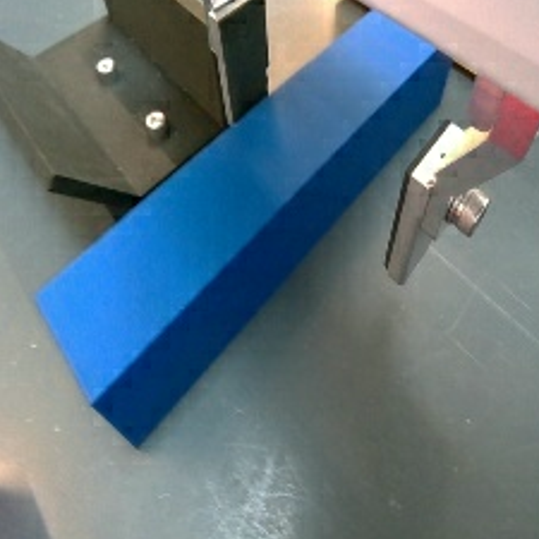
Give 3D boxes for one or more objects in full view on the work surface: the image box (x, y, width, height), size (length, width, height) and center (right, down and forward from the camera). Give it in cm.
1. blue rectangular block: [38, 12, 410, 434]; [18.5, 3.9, 3.7]; [0.8, -2.9, 16.0] cm

